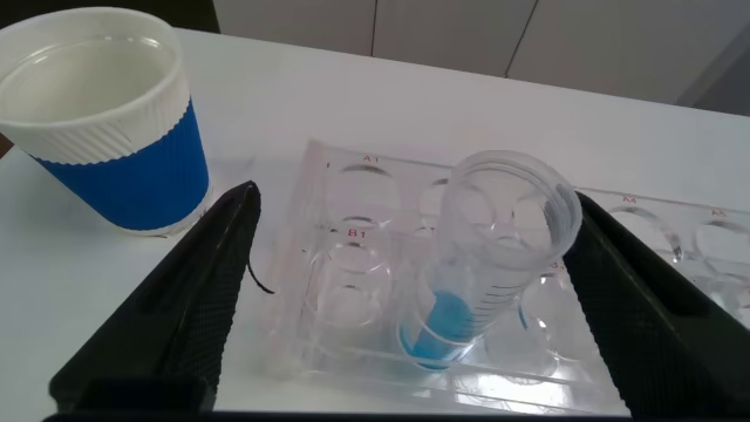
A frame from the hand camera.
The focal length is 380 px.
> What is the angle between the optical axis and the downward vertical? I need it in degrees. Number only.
35
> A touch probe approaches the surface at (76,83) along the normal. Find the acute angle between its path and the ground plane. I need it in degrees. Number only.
70
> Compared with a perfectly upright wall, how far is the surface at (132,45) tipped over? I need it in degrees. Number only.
65
